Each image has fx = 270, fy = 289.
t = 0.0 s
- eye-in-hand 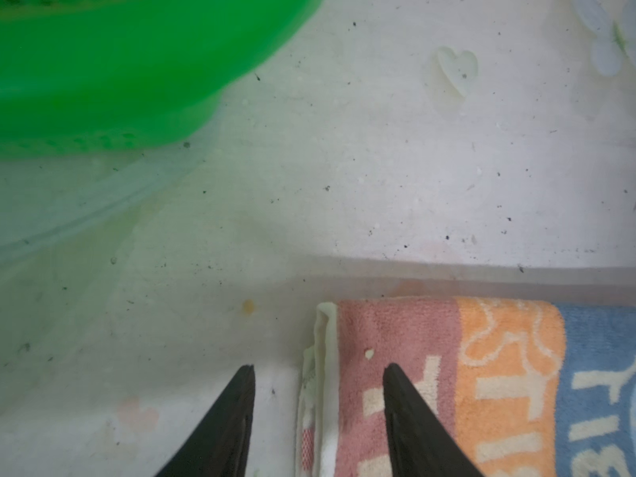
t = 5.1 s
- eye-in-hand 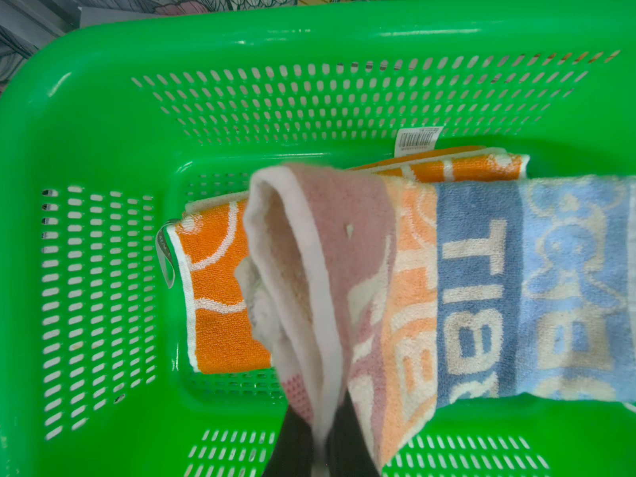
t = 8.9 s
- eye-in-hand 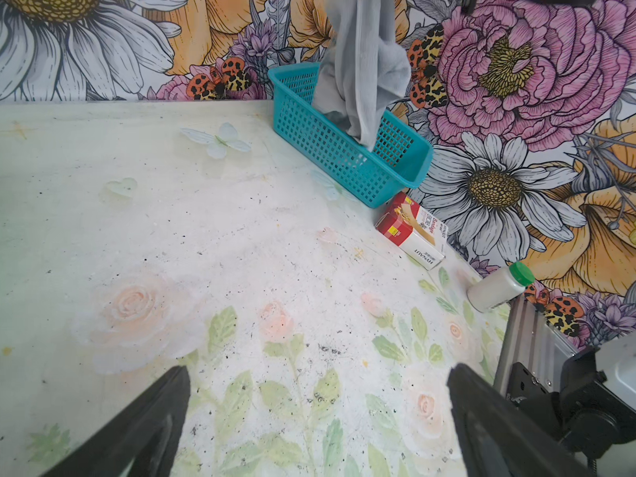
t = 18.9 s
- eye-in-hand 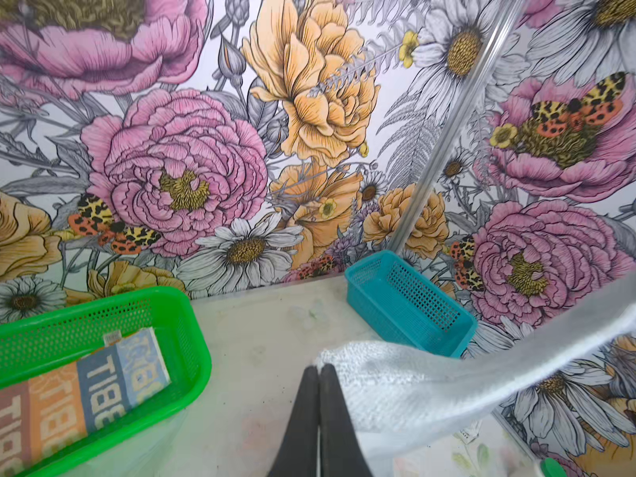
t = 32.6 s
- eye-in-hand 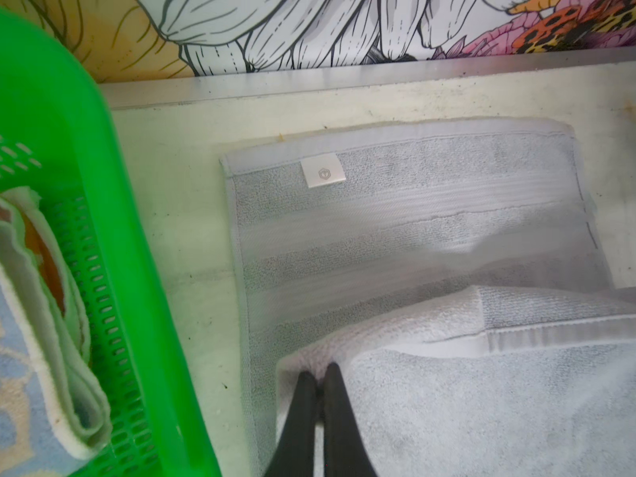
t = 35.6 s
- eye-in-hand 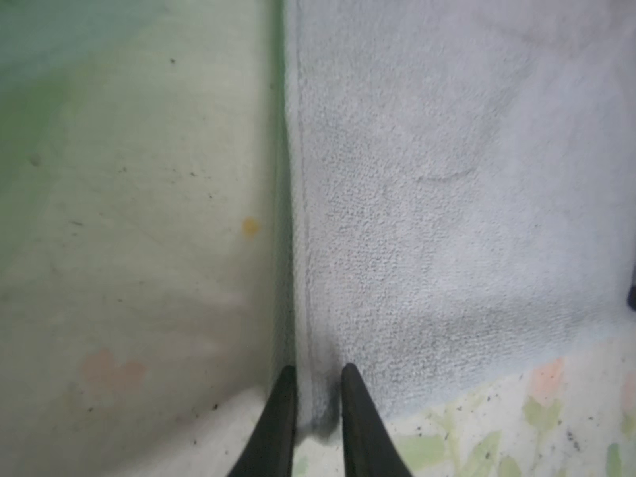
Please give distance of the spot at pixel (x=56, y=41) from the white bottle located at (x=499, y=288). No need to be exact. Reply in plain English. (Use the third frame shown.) Around 772mm.
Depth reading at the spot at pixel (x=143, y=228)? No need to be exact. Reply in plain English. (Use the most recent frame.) The spot at pixel (x=143, y=228) sits about 85mm away.
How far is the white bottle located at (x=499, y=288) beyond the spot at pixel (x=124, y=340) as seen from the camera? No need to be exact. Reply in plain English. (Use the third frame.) 223mm behind.
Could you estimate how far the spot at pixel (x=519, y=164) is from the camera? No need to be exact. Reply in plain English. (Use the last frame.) About 139mm.
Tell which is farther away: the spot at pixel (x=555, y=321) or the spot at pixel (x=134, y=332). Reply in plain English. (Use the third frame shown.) It's the spot at pixel (x=555, y=321).
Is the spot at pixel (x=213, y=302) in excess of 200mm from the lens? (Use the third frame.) yes
